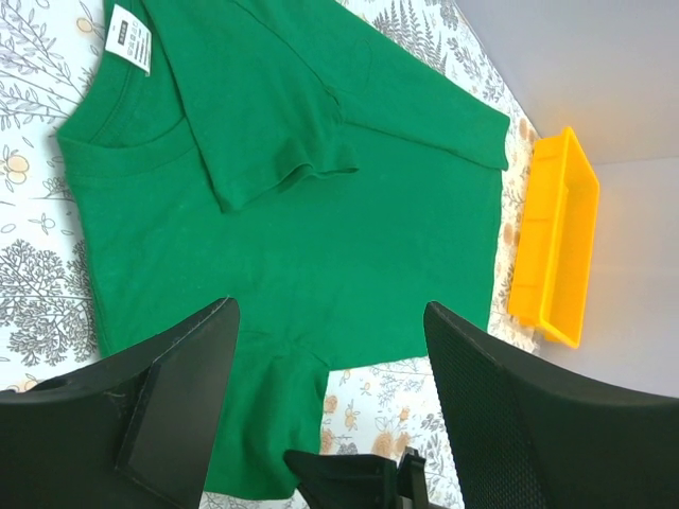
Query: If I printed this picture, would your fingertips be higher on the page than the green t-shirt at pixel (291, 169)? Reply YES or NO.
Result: NO.
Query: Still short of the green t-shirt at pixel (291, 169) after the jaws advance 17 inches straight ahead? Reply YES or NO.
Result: NO
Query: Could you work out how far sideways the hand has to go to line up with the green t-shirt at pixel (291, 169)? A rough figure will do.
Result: 3 centimeters to the left.
